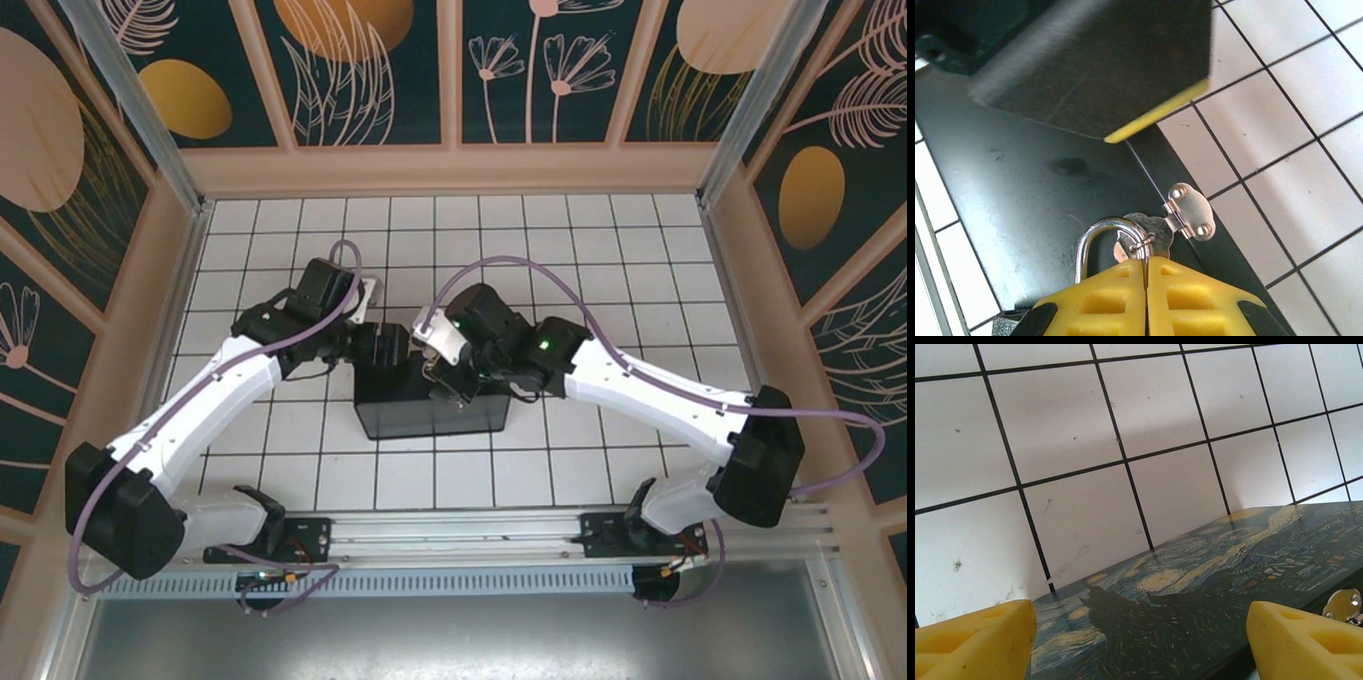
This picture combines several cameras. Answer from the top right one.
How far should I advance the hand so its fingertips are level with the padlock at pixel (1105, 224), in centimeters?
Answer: 1.5 cm.
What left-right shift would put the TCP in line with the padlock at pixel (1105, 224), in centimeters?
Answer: Left: 1.5 cm.
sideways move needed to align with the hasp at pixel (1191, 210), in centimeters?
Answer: Right: 1.6 cm.
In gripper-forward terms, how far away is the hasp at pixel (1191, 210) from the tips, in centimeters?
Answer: 1.1 cm.
